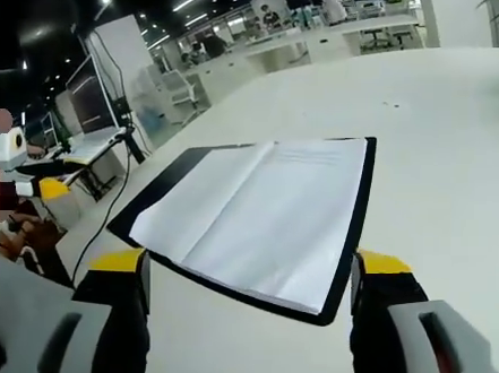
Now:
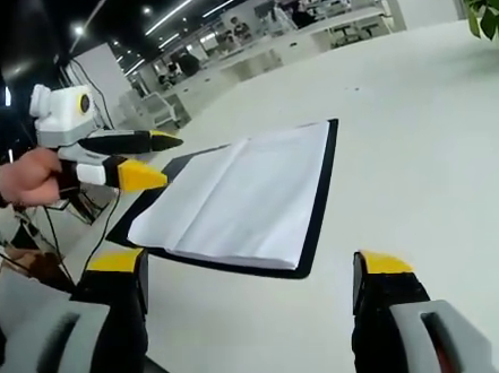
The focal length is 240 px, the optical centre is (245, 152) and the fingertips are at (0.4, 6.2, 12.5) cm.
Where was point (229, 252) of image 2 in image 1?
[245, 284]
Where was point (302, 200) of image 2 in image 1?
[334, 237]
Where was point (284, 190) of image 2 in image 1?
[314, 218]
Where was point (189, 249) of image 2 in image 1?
[198, 267]
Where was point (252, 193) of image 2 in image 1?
[279, 215]
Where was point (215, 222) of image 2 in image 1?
[231, 241]
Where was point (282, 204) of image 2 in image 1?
[311, 236]
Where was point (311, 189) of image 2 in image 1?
[344, 223]
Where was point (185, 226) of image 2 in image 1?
[194, 238]
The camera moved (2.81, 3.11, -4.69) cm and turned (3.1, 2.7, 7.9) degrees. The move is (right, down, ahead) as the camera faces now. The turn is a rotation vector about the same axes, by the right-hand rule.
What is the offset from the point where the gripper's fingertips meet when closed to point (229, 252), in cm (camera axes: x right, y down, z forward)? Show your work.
Match in image 1: (245, 284)
Lens distortion: too large to triangulate
Depth ≈ 26.1 cm
Right of the camera ≈ -1.9 cm
Down from the camera ≈ 11.7 cm
From the fingertips = (right, down, depth) − fingertips = (-1.9, 11.7, 26.1) − (0.4, 6.2, 12.5) = (-2.3, 5.5, 13.6) cm
Between the fingers? no
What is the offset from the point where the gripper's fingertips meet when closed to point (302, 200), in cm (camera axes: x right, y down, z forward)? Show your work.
Match in image 1: (334, 237)
Lens distortion: too large to triangulate
Depth ≈ 28.5 cm
Right of the camera ≈ 7.0 cm
Down from the camera ≈ 5.9 cm
From the fingertips = (right, down, depth) − fingertips = (7.0, 5.9, 28.5) − (0.4, 6.2, 12.5) = (6.6, -0.3, 16.0) cm
Between the fingers? no
